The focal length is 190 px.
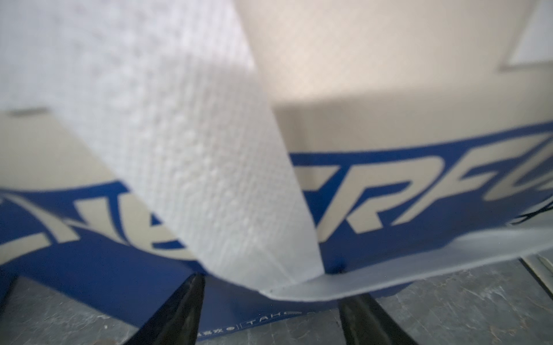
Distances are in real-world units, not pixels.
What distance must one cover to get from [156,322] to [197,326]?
30 millimetres

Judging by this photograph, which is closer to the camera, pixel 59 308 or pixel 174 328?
pixel 174 328

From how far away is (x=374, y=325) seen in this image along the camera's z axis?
2.51 inches

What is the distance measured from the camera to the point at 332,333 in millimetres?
169

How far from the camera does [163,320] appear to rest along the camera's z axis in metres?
0.065

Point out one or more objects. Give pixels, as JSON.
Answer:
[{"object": "white handle strap", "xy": [209, 149]}]

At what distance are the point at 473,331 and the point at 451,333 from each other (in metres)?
0.020

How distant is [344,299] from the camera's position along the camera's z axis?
0.283 ft

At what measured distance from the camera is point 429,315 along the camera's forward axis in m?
0.177

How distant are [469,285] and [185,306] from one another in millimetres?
260

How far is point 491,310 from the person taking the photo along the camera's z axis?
17.6 cm

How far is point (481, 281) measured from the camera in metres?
0.190

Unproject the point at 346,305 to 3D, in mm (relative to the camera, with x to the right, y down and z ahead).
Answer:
(33, 55, 85)

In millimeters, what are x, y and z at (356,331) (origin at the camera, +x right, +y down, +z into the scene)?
(35, 61, 79)

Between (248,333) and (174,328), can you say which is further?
(248,333)

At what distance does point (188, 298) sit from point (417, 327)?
0.672 feet

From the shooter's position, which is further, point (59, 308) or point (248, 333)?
point (59, 308)

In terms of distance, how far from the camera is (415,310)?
0.587 feet
